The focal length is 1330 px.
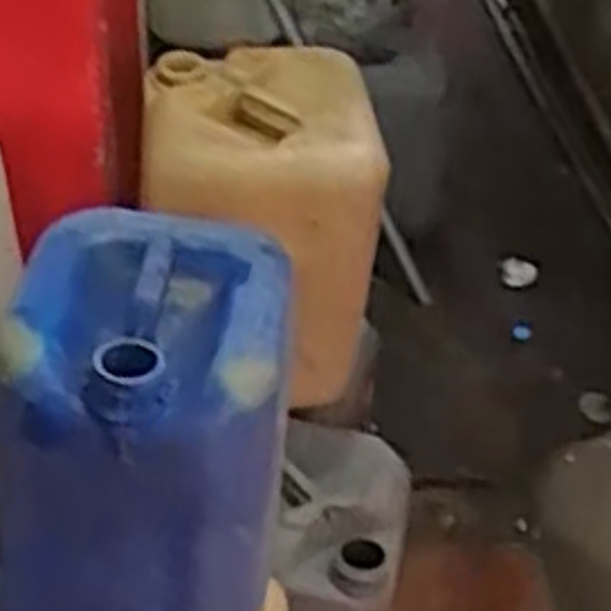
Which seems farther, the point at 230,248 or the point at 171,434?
the point at 230,248

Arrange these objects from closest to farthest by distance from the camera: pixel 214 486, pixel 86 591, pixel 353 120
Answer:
pixel 214 486, pixel 86 591, pixel 353 120

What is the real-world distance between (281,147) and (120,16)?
0.33 meters

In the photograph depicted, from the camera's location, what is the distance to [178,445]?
104.9cm

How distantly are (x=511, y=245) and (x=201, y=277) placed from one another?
5.488ft

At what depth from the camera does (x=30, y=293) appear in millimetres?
1191

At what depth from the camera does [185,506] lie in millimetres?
1058

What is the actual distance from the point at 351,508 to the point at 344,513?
0.02m

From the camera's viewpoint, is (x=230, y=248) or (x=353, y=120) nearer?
(x=230, y=248)

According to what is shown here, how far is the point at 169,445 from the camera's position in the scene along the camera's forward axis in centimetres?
105.0

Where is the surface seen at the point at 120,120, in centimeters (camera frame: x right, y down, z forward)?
(-23.8, -23.8, 170.5)

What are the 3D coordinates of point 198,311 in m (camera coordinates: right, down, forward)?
(-0.097, 0.005, 1.201)

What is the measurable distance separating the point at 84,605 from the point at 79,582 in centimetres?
3.3

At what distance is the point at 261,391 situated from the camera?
108.8 centimetres

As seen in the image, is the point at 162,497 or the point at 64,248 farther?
the point at 64,248

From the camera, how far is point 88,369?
1.11 meters

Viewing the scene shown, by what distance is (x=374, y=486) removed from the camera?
1.57 meters

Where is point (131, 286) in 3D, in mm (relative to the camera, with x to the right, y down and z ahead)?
(-160, -17, 1217)

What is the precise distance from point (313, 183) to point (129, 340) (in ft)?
1.68

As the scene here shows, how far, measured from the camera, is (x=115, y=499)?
42.78 inches

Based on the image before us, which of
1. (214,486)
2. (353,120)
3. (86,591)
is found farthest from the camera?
(353,120)

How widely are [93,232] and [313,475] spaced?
47.9cm

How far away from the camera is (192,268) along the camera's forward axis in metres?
1.24
